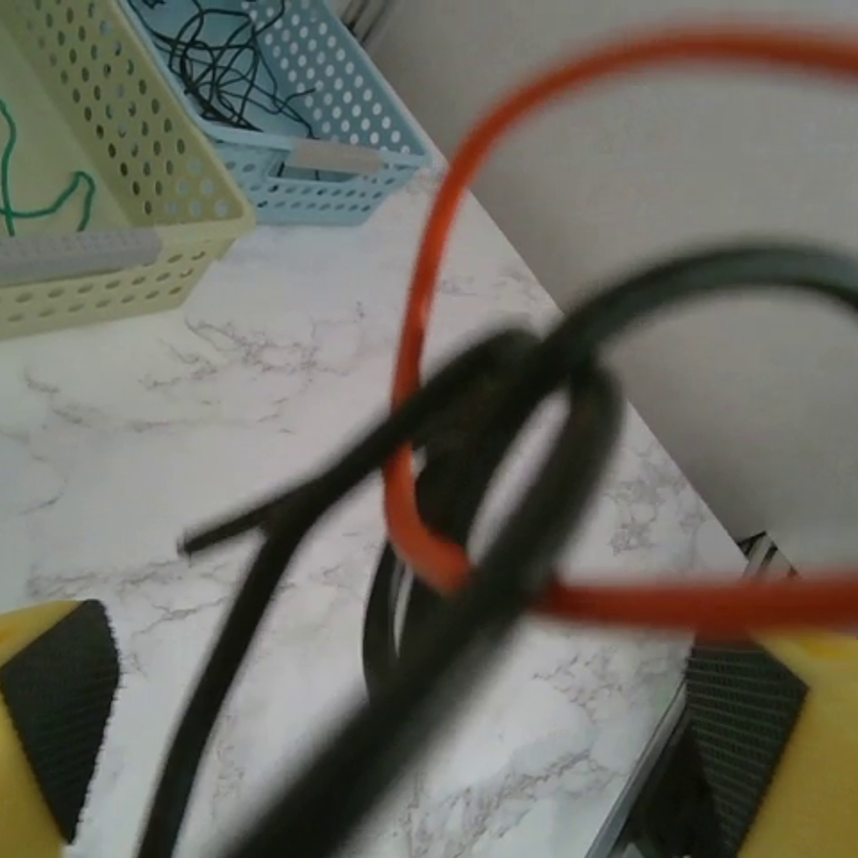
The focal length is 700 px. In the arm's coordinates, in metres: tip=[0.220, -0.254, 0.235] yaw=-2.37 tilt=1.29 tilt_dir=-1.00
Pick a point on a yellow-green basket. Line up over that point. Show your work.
Yellow-green basket: pixel (95, 269)
Where the gripper would land: below the image
Gap right in the image ≈ -0.061 m
Gap up in the image ≈ 0.206 m
Image right, in the arm's axes = (cos(yaw), sin(yaw)) = (cos(-2.37), sin(-2.37)) = (-0.717, -0.697)
Image up, in the arm's axes = (-sin(yaw), cos(yaw)) = (0.697, -0.717)
Move = gap right * image right + gap up * image up = -0.061 * (-0.717, -0.697) + 0.206 * (0.697, -0.717) = (0.187, -0.105) m
New position = tip + move = (0.220, -0.254) + (0.187, -0.105) = (0.407, -0.359) m
Length of the move = sqrt(0.187^2 + (-0.105)^2) = 0.214 m
Lined up to begin with (within 0.02 m)? 0.214 >= 0.02, so no
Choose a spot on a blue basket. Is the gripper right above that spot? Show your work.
Blue basket: pixel (345, 152)
Where the gripper would land: below the image
Gap right in the image ≈ 0.040 m
Gap up in the image ≈ 0.388 m
Image right, in the arm's axes = (cos(yaw), sin(yaw)) = (cos(-2.37), sin(-2.37)) = (-0.717, -0.697)
Image up, in the arm's axes = (-sin(yaw), cos(yaw)) = (0.697, -0.717)
Move = gap right * image right + gap up * image up = 0.040 * (-0.717, -0.697) + 0.388 * (0.697, -0.717) = (0.242, -0.306) m
New position = tip + move = (0.220, -0.254) + (0.242, -0.306) = (0.462, -0.560) m
Length of the move = sqrt(0.242^2 + (-0.306)^2) = 0.390 m
Lined up (within 0.02 m)? 0.390 >= 0.02, so no
